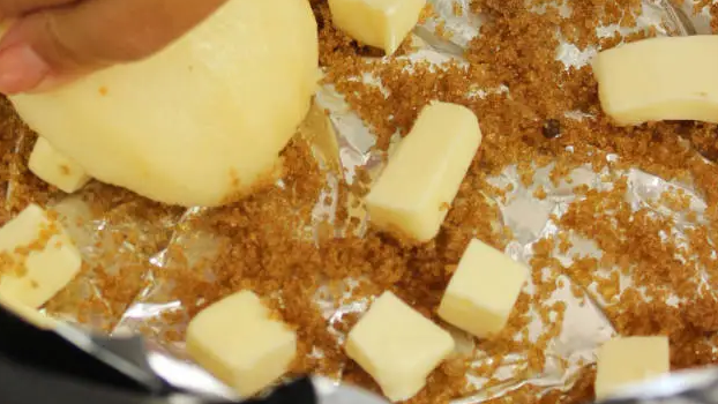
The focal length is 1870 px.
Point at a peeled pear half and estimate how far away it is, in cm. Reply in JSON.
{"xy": [193, 102], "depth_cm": 44.1}
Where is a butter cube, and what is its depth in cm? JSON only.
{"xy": [674, 80], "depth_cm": 46.3}
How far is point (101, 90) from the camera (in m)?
0.436
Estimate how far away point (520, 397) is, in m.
0.429
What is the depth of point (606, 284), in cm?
44.4
